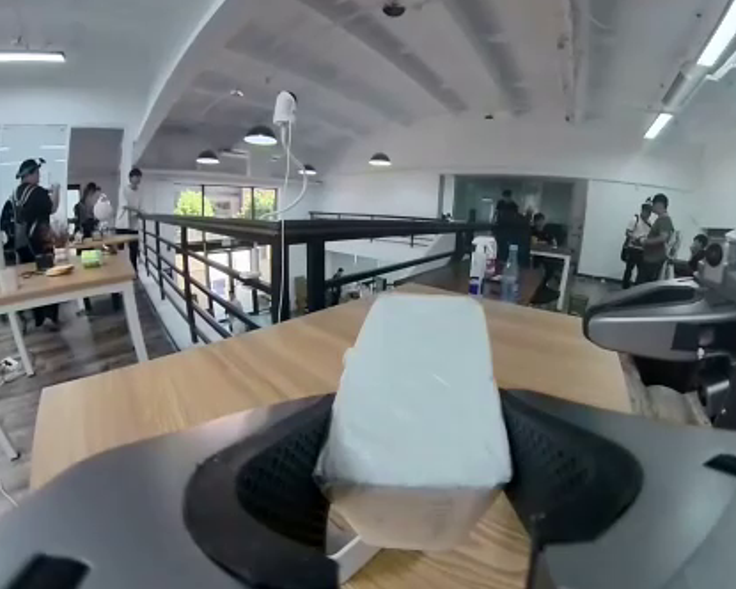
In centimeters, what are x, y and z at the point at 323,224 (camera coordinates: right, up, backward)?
(-15.9, 24.2, -92.2)

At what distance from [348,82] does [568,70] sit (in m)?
3.61

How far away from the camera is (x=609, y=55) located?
169.3cm

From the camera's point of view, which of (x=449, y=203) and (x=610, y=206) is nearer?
(x=610, y=206)

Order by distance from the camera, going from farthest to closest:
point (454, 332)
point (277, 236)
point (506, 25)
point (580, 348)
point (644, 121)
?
1. point (644, 121)
2. point (506, 25)
3. point (277, 236)
4. point (580, 348)
5. point (454, 332)

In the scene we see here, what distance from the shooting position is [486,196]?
4.90 metres

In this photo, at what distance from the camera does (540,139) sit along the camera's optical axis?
12.856 ft

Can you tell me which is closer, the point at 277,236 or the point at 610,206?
the point at 277,236

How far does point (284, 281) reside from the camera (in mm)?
858

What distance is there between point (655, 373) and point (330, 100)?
5.91 meters

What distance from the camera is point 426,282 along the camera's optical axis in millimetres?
1220

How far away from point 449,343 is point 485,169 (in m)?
5.75

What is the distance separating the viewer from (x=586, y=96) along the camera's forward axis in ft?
8.78

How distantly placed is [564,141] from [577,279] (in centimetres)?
270.3

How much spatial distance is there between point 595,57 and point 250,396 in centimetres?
458.4

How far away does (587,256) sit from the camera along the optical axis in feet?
12.98

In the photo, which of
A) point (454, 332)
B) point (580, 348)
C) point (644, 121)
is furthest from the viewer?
point (644, 121)

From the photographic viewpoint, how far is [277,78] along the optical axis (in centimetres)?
371.7

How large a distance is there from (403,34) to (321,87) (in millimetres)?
1882

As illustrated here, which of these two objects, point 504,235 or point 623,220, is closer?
point 504,235

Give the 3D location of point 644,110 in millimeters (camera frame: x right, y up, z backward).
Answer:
(4463, 2969, -2328)

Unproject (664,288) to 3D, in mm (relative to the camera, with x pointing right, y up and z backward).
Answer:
(228, -3, -134)

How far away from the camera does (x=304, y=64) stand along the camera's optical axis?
11.254 feet
